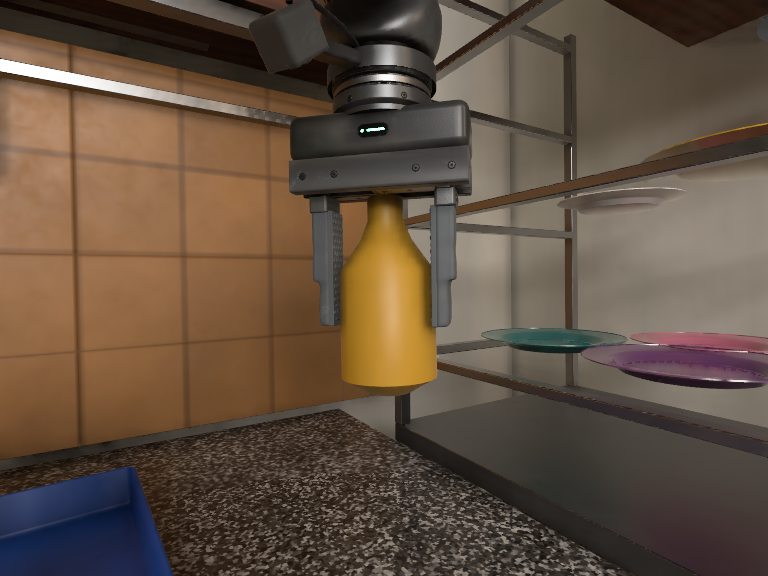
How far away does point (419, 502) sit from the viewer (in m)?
0.524

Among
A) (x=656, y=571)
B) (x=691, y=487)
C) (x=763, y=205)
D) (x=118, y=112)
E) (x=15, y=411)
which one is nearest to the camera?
(x=656, y=571)

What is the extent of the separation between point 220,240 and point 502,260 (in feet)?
2.721

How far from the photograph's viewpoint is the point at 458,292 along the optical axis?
1.198 m

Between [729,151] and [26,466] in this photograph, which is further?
[26,466]

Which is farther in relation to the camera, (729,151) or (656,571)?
(656,571)

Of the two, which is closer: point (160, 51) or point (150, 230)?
point (150, 230)

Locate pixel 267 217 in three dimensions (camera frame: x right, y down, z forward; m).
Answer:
(-0.222, -0.134, 0.816)

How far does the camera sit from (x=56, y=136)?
648mm

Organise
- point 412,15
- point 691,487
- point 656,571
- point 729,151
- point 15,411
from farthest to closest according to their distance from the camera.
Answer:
1. point 15,411
2. point 691,487
3. point 656,571
4. point 729,151
5. point 412,15

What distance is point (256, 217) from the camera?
2.643 feet

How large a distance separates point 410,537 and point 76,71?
807mm

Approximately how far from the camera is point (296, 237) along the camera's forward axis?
33.33 inches

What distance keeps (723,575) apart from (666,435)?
34.6 centimetres

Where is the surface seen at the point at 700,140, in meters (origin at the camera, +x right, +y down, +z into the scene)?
(0.316, -0.147, 0.429)

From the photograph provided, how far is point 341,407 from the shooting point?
1011 mm

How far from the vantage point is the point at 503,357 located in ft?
4.240

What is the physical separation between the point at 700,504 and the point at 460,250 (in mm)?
827

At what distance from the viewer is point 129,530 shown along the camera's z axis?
1.528 feet

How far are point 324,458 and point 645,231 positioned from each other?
2.773 ft

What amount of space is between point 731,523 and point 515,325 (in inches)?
34.92

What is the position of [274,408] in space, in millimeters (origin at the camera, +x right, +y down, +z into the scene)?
(-211, 232, 826)

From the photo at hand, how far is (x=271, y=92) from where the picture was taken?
0.819 m
